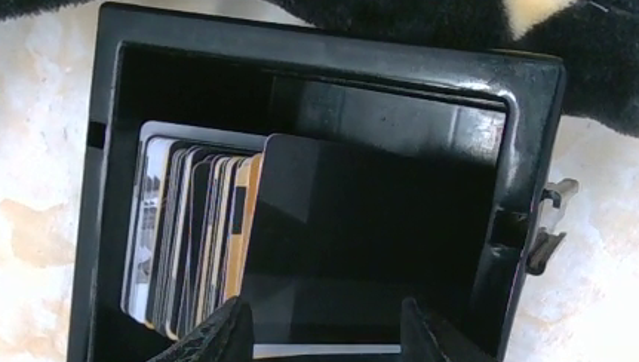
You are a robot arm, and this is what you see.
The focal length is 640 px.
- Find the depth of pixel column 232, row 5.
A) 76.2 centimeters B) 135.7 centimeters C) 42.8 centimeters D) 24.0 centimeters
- D)
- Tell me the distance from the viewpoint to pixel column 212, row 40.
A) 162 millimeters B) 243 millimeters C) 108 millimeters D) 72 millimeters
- A)
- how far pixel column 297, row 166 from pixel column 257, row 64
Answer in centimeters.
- 2.8 centimeters.
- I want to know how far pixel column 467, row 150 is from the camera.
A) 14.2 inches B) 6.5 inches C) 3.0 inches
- B)
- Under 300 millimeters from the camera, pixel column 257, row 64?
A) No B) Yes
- B)
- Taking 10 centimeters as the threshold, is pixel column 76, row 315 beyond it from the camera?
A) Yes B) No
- A)
